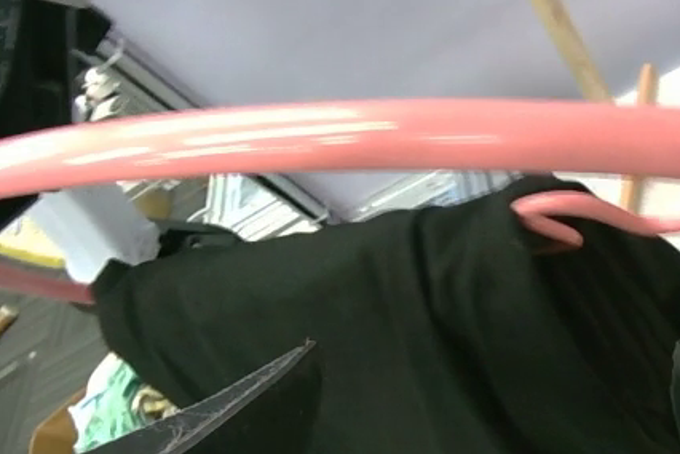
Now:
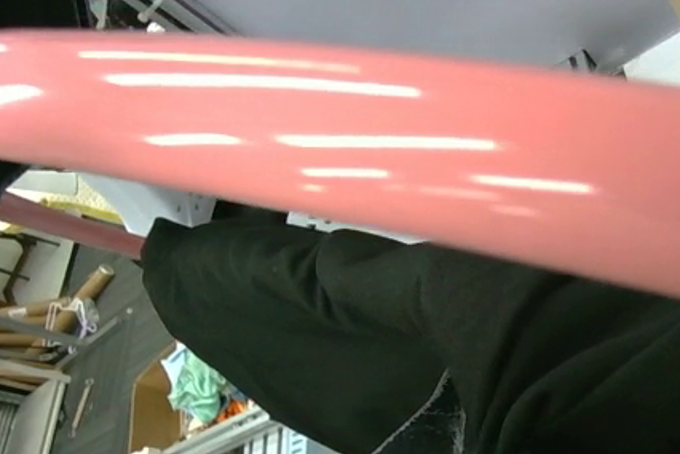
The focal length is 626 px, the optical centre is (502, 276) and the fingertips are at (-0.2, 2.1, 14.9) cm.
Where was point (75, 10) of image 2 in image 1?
[60, 102]
